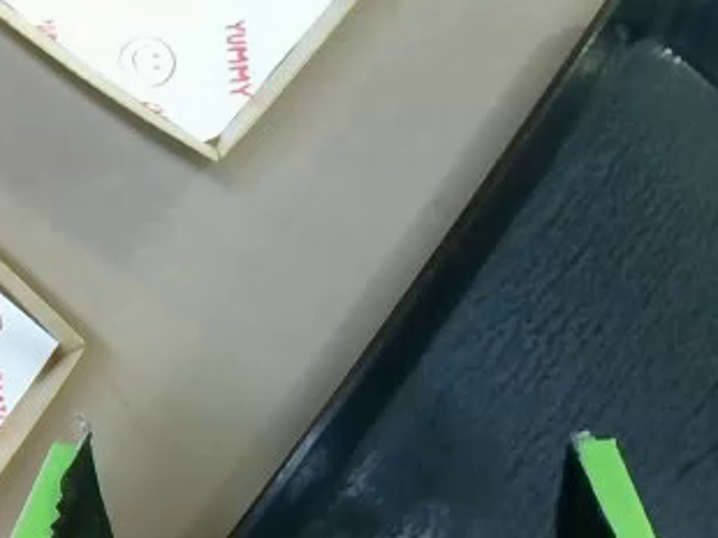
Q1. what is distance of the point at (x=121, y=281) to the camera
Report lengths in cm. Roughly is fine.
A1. 24cm.

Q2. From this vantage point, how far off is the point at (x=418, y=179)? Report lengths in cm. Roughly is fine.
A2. 26cm.

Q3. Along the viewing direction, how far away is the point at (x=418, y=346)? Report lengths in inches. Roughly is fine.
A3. 10in.

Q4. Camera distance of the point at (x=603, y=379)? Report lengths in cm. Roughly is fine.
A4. 26cm.

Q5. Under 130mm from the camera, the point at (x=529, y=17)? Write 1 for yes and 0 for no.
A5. 0

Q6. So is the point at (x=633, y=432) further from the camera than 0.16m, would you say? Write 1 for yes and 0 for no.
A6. 1

